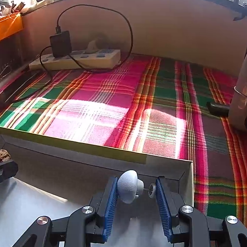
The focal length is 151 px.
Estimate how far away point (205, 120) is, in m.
0.203
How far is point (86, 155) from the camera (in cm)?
13.9
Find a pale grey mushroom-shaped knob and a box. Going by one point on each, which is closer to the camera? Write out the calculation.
Pale grey mushroom-shaped knob: at (128, 186), depth ≈ 10.1 cm
Box: at (97, 151), depth ≈ 13.0 cm
Comparison: 10.1 < 13.0
Closer: pale grey mushroom-shaped knob
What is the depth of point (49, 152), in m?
0.148
